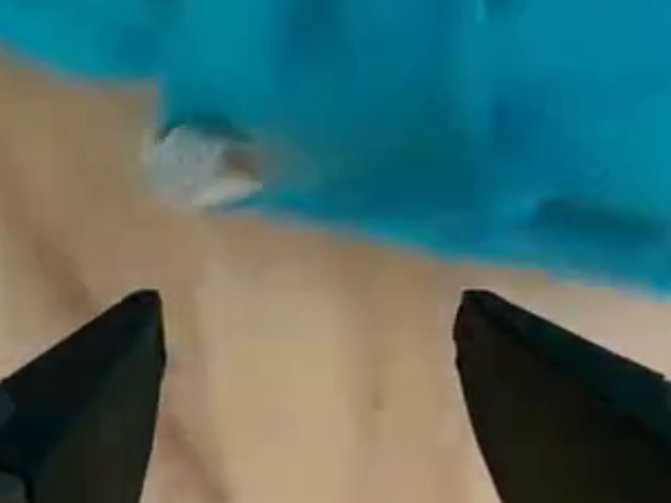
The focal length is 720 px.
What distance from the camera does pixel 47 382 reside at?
7.2 cm

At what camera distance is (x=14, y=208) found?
0.493 feet

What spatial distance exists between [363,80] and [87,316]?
0.273 feet

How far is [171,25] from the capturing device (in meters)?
0.122

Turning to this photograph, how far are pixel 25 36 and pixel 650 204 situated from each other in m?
0.116

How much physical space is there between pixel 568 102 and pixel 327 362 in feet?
0.243

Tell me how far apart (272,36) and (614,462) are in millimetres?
81

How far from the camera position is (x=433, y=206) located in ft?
0.424

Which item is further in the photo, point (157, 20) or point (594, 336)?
point (594, 336)

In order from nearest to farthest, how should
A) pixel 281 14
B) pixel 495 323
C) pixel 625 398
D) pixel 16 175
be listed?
pixel 625 398, pixel 495 323, pixel 281 14, pixel 16 175

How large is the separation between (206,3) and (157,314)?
0.054m

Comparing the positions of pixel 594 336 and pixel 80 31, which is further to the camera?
pixel 594 336

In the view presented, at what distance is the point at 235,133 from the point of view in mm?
125

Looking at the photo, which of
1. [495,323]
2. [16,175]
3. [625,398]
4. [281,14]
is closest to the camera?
[625,398]

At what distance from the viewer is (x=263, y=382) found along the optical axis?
16.0 cm

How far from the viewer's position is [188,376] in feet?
0.523

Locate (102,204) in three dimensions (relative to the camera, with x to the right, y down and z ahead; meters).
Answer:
(-0.050, -0.010, 0.150)

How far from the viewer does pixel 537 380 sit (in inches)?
3.36

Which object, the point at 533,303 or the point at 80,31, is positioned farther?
the point at 533,303

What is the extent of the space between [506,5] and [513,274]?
59 mm

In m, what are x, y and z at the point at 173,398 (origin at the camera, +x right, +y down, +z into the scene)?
(-0.037, 0.033, 0.161)

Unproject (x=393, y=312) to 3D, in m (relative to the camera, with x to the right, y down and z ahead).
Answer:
(0.012, 0.013, 0.156)

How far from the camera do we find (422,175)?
0.126 metres
